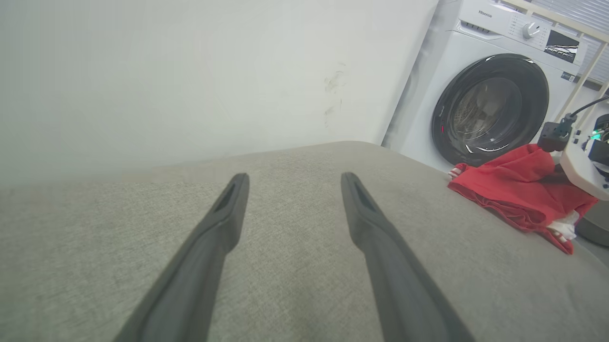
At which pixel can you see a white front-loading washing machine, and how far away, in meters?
[490,109], 0.955 meters

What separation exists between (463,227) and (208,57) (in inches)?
19.42

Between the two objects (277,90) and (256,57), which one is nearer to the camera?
(256,57)

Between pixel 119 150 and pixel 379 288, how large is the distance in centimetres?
47.4

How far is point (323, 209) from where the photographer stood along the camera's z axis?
0.244 m

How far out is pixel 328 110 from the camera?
0.756m

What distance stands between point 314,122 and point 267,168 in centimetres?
45.0

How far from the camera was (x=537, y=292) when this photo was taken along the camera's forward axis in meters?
0.208

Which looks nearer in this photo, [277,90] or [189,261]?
[189,261]

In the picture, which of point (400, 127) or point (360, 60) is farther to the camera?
point (400, 127)

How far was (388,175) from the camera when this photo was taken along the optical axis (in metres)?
0.387

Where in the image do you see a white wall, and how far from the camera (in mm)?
[190,71], 425 mm

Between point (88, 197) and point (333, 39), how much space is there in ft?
2.095

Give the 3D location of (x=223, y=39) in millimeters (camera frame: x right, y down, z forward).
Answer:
(-155, -234, 444)

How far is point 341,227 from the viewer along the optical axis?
0.726 ft

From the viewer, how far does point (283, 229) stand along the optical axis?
0.202m

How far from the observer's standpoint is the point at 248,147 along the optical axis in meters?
0.589

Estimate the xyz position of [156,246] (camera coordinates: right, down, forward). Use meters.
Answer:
(-0.101, 0.059, 0.156)

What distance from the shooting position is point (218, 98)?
19.02 inches
